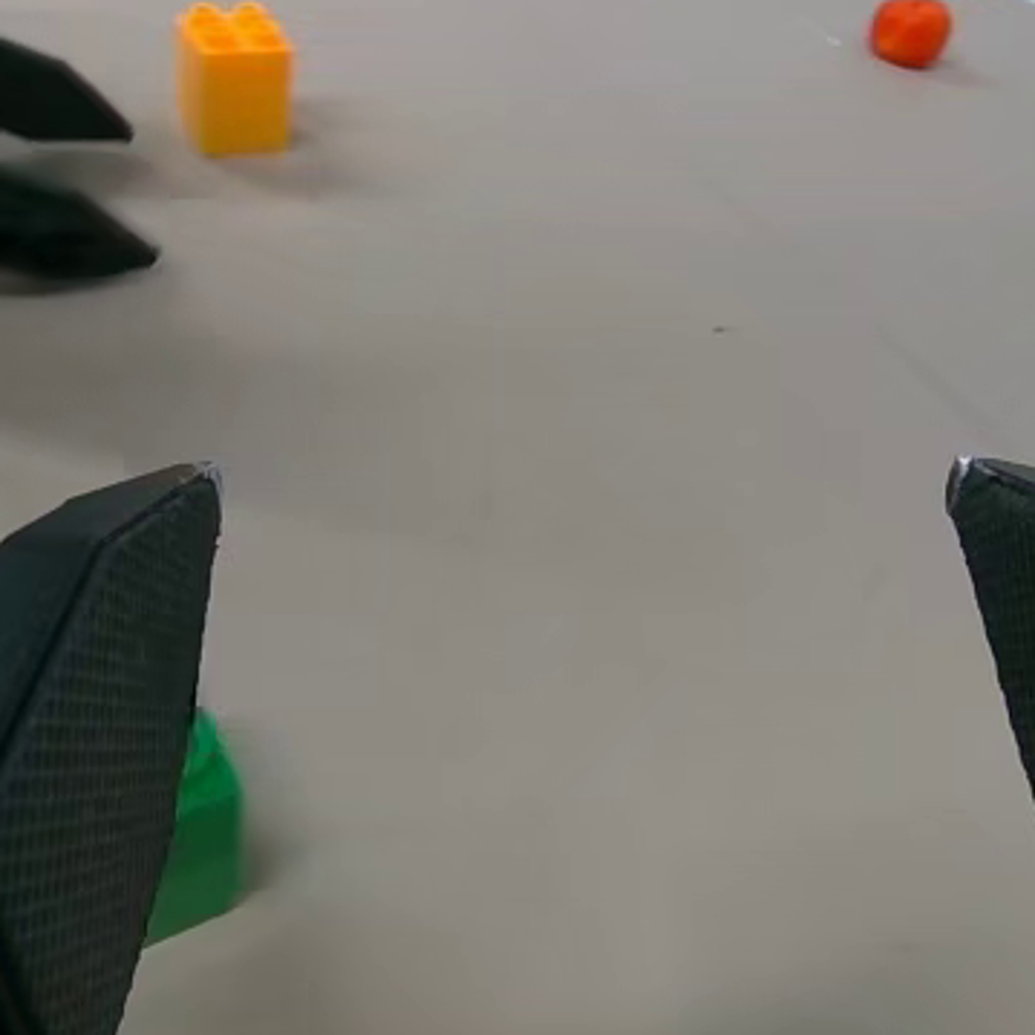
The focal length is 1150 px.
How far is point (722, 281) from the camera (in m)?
0.37
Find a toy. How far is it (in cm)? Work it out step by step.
Position in the image: (234, 53)
Edges: (234, 10), (234, 154)
Apparent size = 154 - 10 = 144 px
True size ≈ 4.7 cm
Depth = focal length * true size / apparent size = 1150 * 4.7 / 144 = 37.5 cm
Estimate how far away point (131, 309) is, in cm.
30.7
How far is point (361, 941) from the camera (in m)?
0.18
